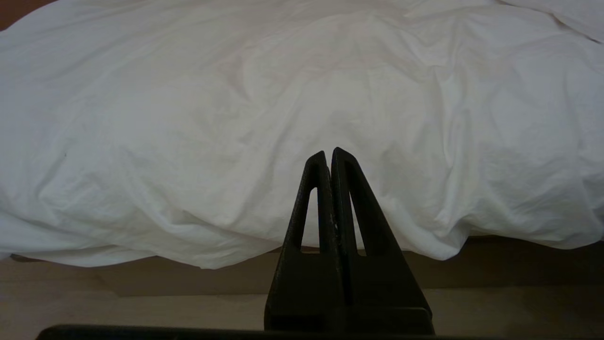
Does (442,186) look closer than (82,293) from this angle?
Yes

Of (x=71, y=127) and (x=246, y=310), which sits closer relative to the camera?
(x=71, y=127)

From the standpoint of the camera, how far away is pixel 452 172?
1.325 feet

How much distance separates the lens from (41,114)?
492mm

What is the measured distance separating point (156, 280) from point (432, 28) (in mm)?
890

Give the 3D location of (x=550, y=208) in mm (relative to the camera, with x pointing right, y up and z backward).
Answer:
(326, -47, -399)

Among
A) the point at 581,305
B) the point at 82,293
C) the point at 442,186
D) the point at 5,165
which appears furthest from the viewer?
the point at 82,293

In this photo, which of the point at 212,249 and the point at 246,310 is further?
the point at 246,310

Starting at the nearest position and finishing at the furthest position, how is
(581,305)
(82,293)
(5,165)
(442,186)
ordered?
(442,186) → (5,165) → (581,305) → (82,293)

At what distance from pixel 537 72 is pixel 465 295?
60.6cm

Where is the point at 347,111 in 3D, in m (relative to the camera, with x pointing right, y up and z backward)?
(0.060, 0.084, -0.416)

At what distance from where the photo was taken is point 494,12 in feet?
1.809

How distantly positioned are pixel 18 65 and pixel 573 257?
126.1 centimetres

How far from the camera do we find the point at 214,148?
43.4 centimetres

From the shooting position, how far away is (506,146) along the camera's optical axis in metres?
0.388

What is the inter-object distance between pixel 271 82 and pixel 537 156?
37.9 centimetres

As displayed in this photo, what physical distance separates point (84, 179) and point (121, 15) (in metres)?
0.661

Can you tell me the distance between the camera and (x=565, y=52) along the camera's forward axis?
1.419 ft

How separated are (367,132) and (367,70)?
0.108m

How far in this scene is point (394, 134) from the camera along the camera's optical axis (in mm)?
406

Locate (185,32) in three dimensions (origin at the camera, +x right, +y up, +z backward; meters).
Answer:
(-0.260, 0.312, -0.673)

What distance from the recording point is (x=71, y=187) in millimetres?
447

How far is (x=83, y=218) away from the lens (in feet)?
1.505
